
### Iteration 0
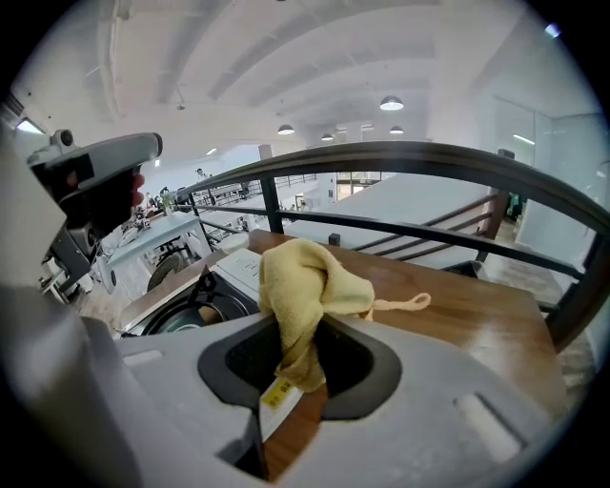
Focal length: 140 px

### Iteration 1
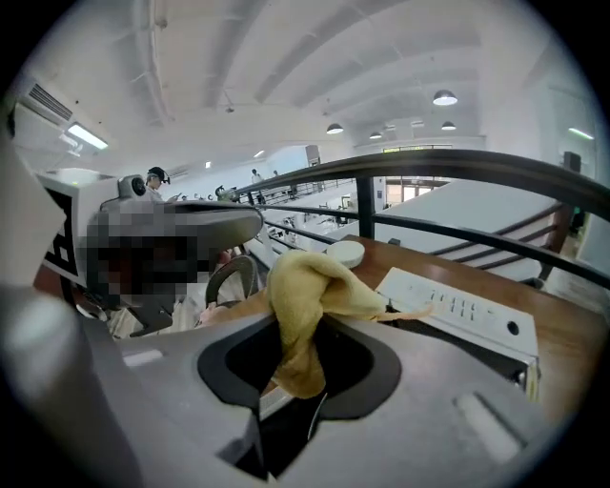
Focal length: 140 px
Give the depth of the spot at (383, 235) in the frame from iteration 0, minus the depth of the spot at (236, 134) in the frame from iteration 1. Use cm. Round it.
-180 cm.
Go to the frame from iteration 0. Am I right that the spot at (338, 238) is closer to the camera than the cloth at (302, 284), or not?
No.
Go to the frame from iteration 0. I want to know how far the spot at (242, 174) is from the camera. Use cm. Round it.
About 63 cm.
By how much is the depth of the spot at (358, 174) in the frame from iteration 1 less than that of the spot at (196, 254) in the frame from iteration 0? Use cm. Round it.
145 cm.
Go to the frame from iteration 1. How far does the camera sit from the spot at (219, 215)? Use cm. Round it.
About 10 cm.
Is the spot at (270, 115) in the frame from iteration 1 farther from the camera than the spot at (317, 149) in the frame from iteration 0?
Yes.
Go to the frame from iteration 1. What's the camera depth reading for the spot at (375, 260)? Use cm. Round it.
About 38 cm.
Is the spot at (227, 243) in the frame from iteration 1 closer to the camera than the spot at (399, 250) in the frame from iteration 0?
Yes.
